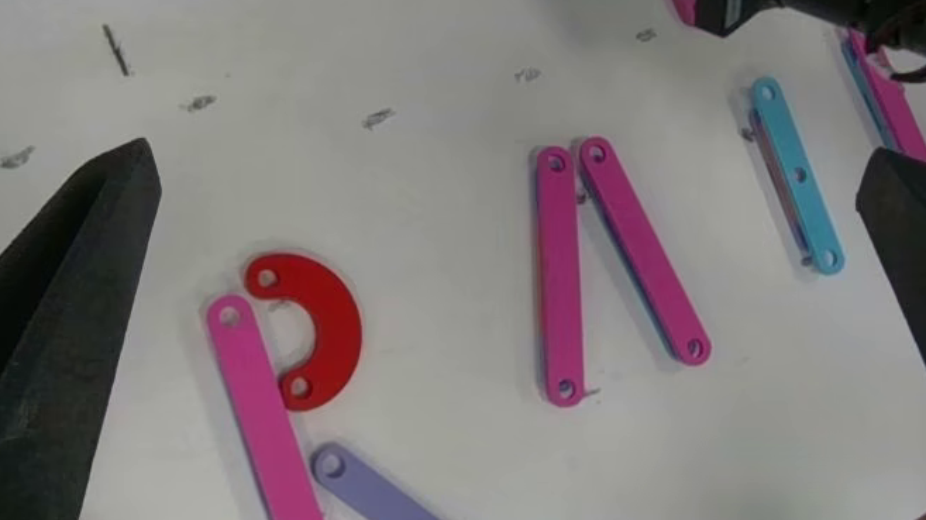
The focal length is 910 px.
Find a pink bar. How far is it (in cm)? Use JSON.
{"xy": [556, 179], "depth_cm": 46.2}
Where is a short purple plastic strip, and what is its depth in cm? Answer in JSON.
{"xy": [350, 478], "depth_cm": 39.8}
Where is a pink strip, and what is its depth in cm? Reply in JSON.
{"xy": [243, 358], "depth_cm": 38.8}
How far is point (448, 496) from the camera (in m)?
0.419
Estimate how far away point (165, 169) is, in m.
0.406
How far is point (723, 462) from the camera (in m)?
0.475
